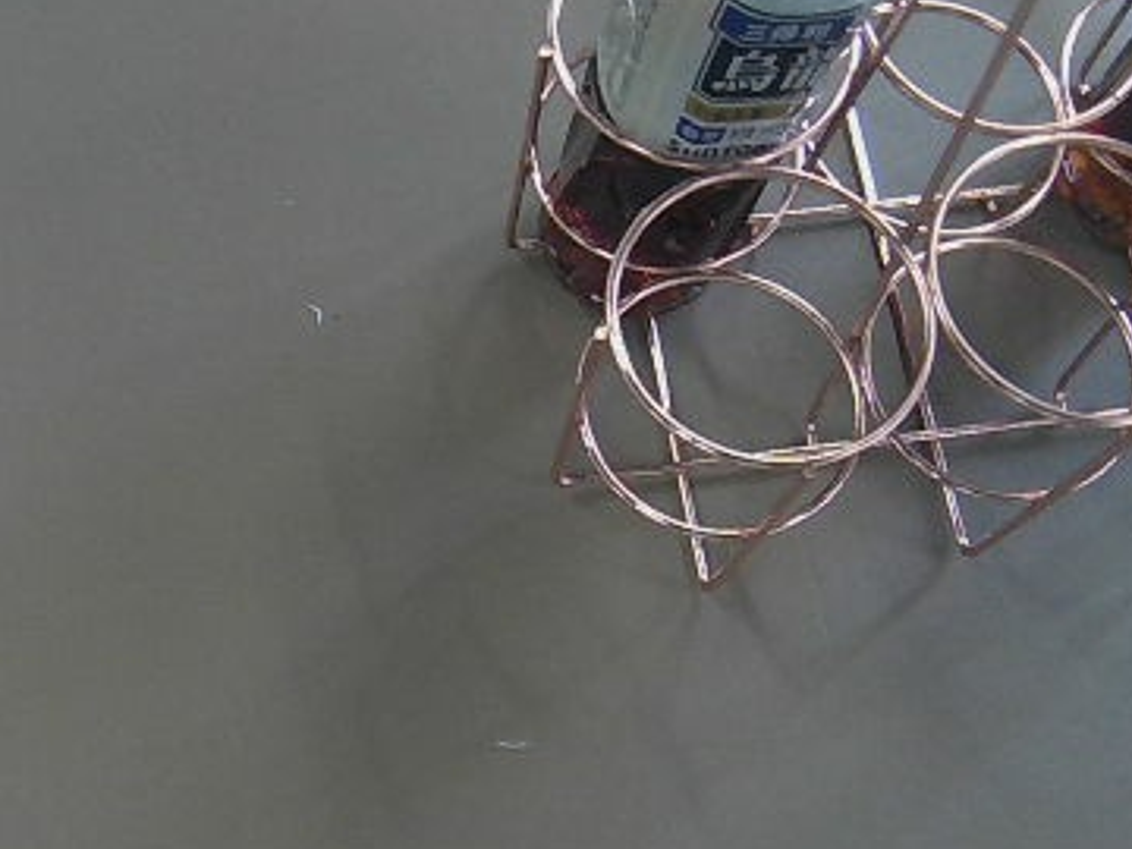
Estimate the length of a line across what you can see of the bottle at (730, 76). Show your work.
Actual size ≈ 5.8 cm
Opposite edges: (599, 33), (807, 102)
Apparent size = √((807 - 599)² + (102 - 33)²) = 219 px
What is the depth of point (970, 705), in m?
0.47
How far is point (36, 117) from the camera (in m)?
0.52
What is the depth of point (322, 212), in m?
0.51
